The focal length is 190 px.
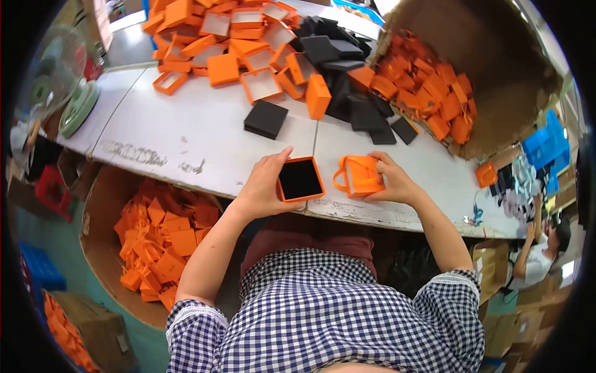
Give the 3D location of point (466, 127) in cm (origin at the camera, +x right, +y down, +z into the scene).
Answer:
(64.8, -20.7, 50.1)

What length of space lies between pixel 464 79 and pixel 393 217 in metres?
0.72

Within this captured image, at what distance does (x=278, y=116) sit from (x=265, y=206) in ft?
0.72

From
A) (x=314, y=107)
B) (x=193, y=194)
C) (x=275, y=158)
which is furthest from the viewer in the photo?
(x=193, y=194)

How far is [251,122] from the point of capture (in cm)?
41.3

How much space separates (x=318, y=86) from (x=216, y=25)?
405 mm

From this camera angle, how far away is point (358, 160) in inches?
16.78

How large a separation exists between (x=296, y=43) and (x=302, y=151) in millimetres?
359

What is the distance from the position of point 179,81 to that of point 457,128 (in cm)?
99.3

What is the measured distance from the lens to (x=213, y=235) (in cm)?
30.8

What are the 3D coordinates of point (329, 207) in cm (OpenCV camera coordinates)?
(6.7, 5.7, 41.2)

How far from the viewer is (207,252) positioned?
291 mm

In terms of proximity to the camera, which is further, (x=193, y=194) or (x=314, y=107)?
(x=193, y=194)

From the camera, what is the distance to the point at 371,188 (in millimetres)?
410

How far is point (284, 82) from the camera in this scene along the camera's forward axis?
1.500 feet

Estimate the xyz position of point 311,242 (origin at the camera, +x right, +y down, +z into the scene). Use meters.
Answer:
(0.034, 0.163, 0.497)

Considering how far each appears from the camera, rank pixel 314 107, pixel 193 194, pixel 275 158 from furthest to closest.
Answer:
1. pixel 193 194
2. pixel 314 107
3. pixel 275 158

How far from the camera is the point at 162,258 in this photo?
0.48 meters

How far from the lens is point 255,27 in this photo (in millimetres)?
420

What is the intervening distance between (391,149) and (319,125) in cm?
22.8

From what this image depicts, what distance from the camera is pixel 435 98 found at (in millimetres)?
527

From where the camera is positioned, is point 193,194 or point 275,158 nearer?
point 275,158
